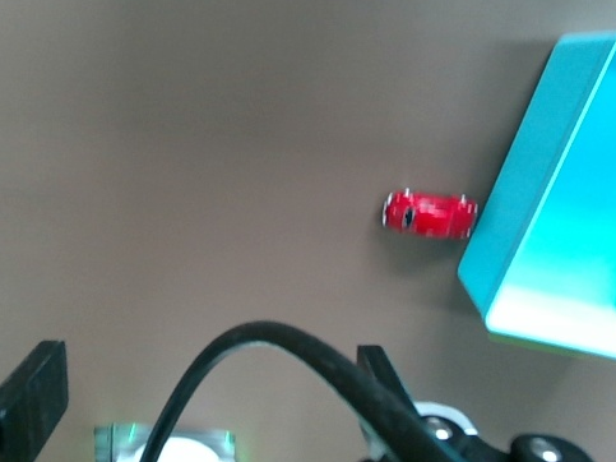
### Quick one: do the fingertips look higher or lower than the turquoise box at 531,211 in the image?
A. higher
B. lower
B.

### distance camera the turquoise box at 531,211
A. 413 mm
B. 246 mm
A.

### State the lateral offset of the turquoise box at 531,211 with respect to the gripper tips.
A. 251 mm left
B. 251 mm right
B.

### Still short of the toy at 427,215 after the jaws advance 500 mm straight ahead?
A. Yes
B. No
B.

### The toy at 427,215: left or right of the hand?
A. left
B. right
B.

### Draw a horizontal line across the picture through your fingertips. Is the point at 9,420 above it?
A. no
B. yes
A.

